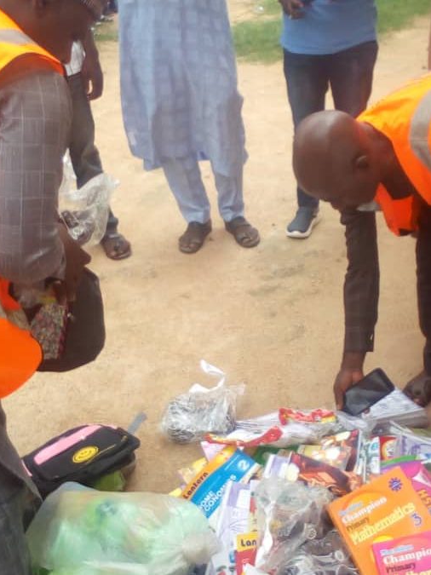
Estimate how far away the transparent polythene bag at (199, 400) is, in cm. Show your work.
Endpoints: (221, 369), (172, 441)
True size: about 30.1 cm
Size in pixels = sqrt((221 - 172)^2 + (441 - 369)^2) = 87 px
Focal length: about 740 px
Depth = focal length * true size / size in pixels = 740 * 30.1 / 87 = 256.0 cm
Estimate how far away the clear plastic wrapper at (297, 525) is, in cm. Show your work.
Endpoints: (280, 477), (280, 574)
True size: about 25.1 cm
Size in pixels = 574 - 477 = 97 px
Depth = focal length * true size / size in pixels = 740 * 25.1 / 97 = 191.5 cm
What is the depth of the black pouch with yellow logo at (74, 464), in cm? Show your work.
Endpoints: (22, 457), (139, 445)
True size: about 36.7 cm
Size in pixels = sqrt((139 - 22)^2 + (457 - 445)^2) = 118 px
Depth = focal length * true size / size in pixels = 740 * 36.7 / 118 = 230.2 cm
